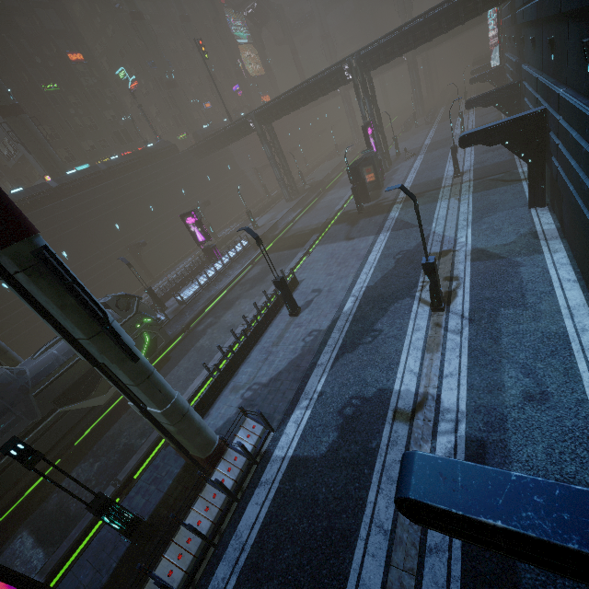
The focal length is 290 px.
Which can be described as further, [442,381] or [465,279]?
[465,279]

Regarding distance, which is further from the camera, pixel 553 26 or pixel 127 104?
pixel 127 104

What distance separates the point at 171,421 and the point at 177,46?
72992 mm

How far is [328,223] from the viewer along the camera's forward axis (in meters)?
29.5

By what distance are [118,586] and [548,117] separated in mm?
24041

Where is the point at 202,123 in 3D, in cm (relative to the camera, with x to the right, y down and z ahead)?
(-1904, -3551, 6125)

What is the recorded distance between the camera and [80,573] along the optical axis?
9.45 m

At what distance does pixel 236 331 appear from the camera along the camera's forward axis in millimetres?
18953

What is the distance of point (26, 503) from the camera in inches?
579

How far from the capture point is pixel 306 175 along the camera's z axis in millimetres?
57188

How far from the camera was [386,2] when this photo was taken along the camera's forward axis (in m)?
74.0

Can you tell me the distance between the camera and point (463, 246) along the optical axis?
630 inches

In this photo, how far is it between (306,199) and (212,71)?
3516 centimetres

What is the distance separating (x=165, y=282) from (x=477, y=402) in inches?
1285

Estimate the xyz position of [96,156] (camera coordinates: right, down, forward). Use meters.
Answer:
(-28.85, -20.02, 42.84)

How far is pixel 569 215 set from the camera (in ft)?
40.2

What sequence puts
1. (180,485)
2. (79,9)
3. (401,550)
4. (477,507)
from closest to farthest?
(477,507), (401,550), (180,485), (79,9)

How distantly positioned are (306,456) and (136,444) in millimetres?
10296

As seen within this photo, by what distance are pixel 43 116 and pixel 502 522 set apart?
5713cm

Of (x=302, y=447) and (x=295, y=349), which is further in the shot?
(x=295, y=349)

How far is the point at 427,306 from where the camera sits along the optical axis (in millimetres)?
13281

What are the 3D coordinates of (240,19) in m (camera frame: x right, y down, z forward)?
(-13.08, -66.75, 71.56)

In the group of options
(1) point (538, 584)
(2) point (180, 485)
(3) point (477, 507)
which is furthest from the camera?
(2) point (180, 485)
